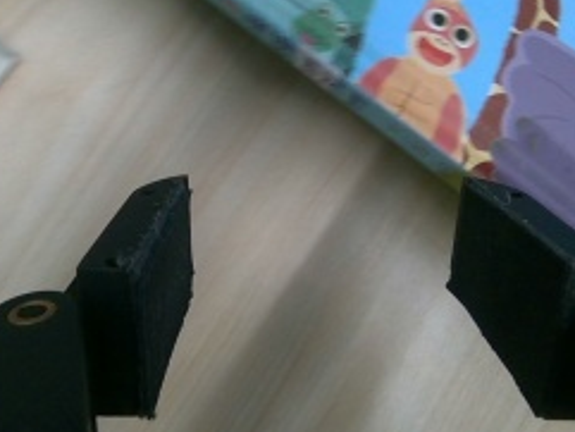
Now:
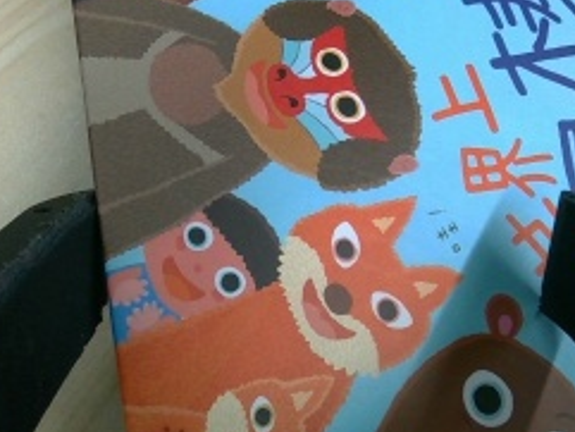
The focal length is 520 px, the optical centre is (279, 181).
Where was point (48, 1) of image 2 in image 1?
out of view
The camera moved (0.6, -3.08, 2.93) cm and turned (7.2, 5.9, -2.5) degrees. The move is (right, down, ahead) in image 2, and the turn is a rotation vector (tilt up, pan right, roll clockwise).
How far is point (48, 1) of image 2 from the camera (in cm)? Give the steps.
Same point in image 1: out of view, so can't triangulate
Depth by eye: about 14.3 cm
